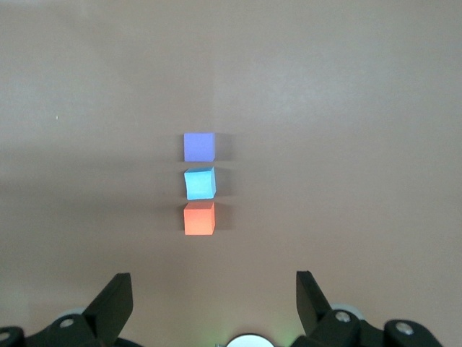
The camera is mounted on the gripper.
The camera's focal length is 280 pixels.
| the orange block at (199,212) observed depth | 25 inches. |
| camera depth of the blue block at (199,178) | 24 inches. |
